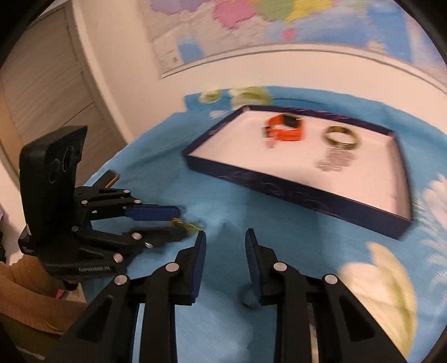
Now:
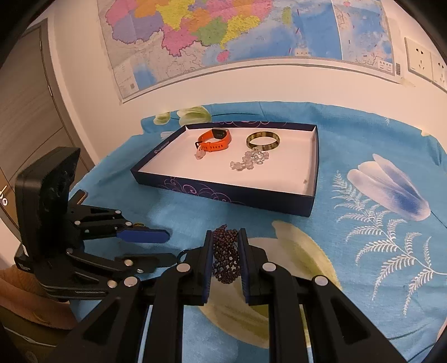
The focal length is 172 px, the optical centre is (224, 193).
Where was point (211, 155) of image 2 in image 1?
[285, 145]
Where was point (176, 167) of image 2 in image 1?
[242, 155]
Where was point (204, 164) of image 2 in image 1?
[277, 156]
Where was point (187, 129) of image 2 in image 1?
[248, 110]
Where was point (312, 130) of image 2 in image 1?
[391, 136]
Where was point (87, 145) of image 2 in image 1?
[119, 121]
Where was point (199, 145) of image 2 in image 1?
[267, 131]
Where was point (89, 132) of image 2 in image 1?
[122, 109]
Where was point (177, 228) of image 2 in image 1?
hidden
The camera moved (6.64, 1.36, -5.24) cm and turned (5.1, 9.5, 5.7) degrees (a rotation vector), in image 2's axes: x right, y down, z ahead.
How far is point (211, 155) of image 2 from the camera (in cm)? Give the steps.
Same point in image 1: (285, 145)
Lens distortion: too large to triangulate
Estimated depth ≈ 30.6 cm
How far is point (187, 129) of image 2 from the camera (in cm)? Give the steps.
Same point in image 1: (248, 110)
Lens distortion: too large to triangulate
Estimated depth ≈ 39.4 cm
